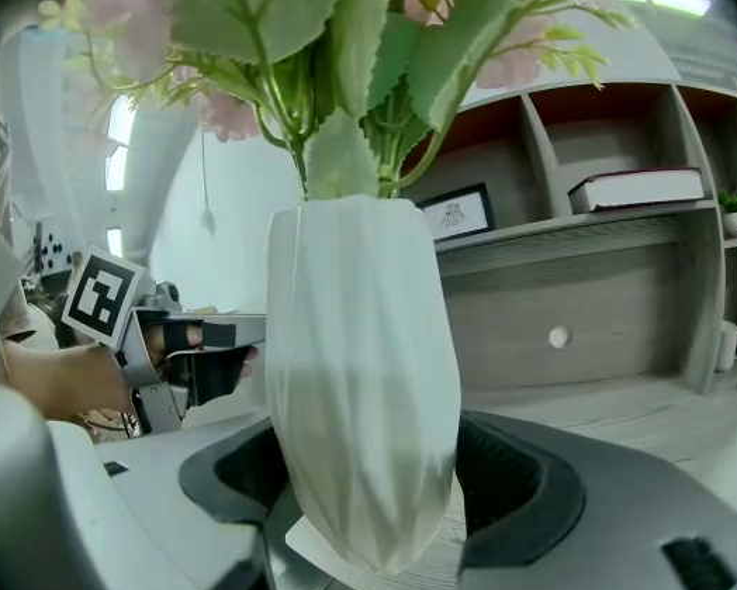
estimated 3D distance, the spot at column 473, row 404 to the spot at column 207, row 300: 163 centimetres
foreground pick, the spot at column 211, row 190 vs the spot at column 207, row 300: the spot at column 211, row 190
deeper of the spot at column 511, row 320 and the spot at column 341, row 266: the spot at column 511, row 320
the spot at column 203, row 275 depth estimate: 125 centimetres
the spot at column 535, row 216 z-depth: 34 centimetres
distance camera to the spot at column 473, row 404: 40 centimetres
